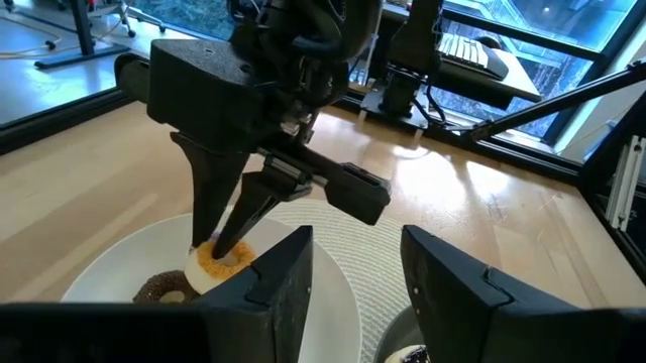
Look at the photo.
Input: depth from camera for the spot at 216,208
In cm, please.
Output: 20.9 cm
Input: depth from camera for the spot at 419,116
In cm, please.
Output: 60.7 cm
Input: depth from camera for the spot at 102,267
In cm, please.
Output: 22.4 cm
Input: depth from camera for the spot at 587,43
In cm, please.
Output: 279.0 cm
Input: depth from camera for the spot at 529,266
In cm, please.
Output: 36.1 cm
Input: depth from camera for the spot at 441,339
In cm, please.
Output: 7.4 cm
